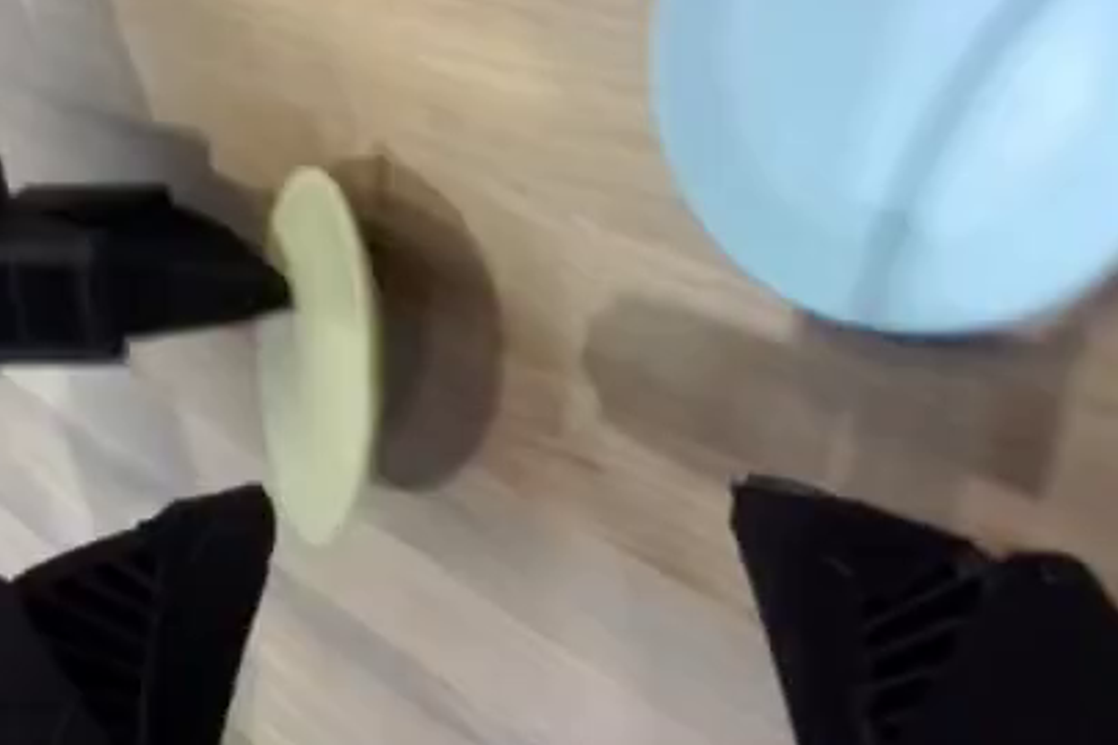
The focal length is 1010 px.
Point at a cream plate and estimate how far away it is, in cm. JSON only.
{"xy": [316, 351], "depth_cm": 31.8}
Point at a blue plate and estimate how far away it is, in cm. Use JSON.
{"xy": [956, 114], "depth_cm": 20.5}
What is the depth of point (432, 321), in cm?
31.8
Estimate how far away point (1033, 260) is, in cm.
20.1
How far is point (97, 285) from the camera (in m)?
0.294
